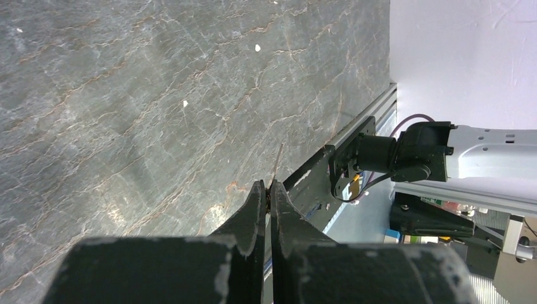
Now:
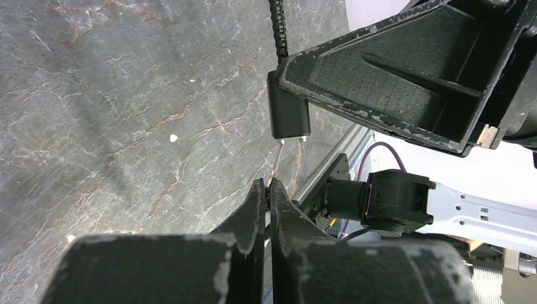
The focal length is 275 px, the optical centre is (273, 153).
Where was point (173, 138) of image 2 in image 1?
[257, 48]
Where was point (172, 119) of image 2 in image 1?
[258, 31]
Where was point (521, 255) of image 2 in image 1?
[520, 240]
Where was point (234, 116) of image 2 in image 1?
[299, 47]
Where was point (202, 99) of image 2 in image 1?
[280, 22]
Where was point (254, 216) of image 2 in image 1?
on the gripper
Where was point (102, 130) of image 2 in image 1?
[214, 21]
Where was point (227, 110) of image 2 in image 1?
[295, 39]
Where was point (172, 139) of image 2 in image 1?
[256, 49]
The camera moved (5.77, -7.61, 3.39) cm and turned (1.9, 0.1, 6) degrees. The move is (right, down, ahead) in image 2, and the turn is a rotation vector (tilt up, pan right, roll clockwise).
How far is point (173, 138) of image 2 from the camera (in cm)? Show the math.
Same point in image 1: (257, 48)
Lens distortion: small
Corrected for the turn = (257, 48) rotated by (-1.9, -0.1, -6) degrees = (246, 61)
Parallax in y = 61 - 138 = -77 px
Pixels from centre = 61 - 153 = -92 px
Depth = (focal length · move down - pixels from centre · move ahead) / parallax = (275 · (-7.61) - (-92) · 3.39) / (-77) = (-2092.75 - (-311.88)) / (-77) = -1780.87 / (-77) = 23.1 cm
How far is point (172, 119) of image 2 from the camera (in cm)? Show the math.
Same point in image 1: (258, 31)
Lens distortion: small
Corrected for the turn = (258, 31) rotated by (-1.9, -0.1, -6) degrees = (246, 44)
Parallax in y = 44 - 119 = -75 px
Pixels from centre = 44 - 153 = -109 px
Depth = (focal length · move down - pixels from centre · move ahead) / parallax = (275 · (-7.61) - (-109) · 3.39) / (-75) = (-2092.75 - (-369.51)) / (-75) = -1723.24 / (-75) = 23.0 cm
